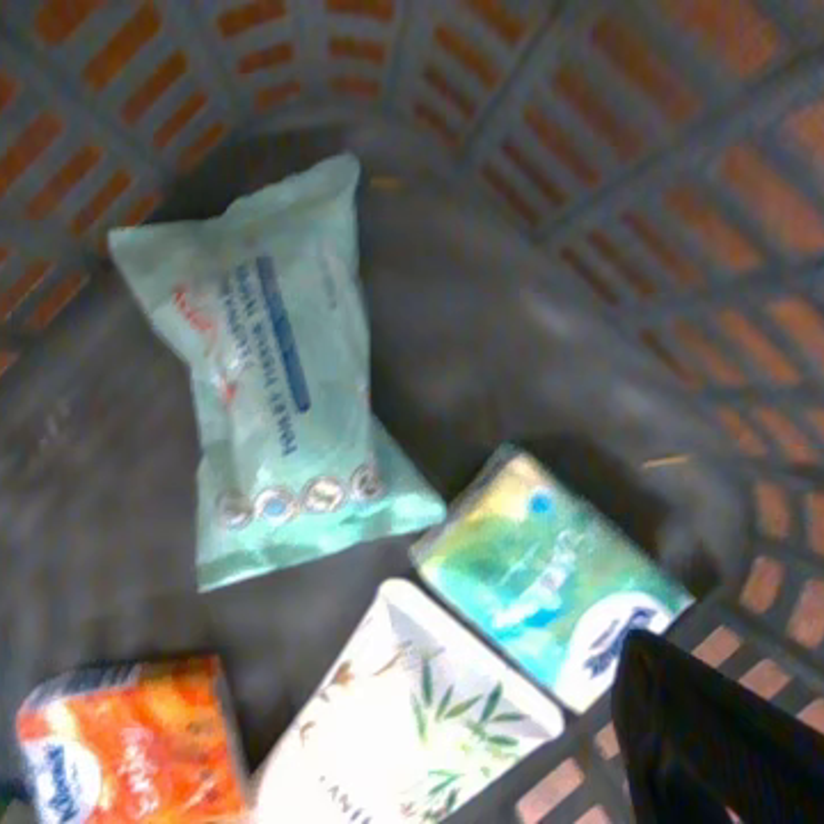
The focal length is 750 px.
**gripper has to go left to reach the orange packet at (124, 724)?**
yes

**How much more must the gripper move forward for its fingers to be level with the orange packet at (124, 724)?**
113 mm

